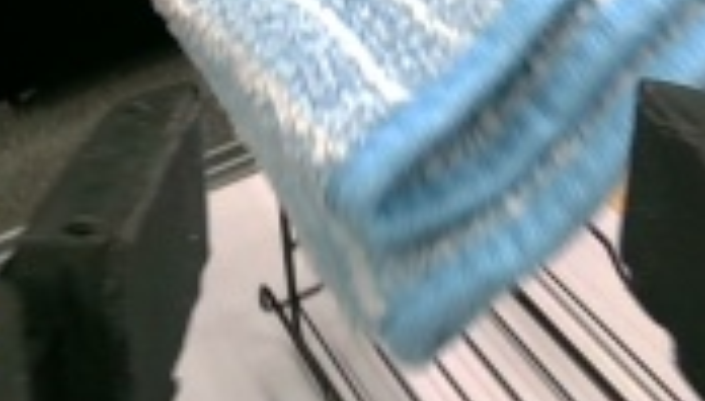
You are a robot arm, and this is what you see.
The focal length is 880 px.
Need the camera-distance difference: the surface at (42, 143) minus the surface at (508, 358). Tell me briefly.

107.8 cm behind.

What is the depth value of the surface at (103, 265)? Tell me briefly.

That's 7.2 cm.

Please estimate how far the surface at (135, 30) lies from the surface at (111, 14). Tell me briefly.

It comes to 6.3 cm.

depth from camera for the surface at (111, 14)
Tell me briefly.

145.2 cm, roughly.

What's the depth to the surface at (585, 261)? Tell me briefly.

It's 45.4 cm away.

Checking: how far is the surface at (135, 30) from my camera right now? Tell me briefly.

Estimated at 150.5 cm.

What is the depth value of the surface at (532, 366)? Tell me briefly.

It's 41.0 cm away.

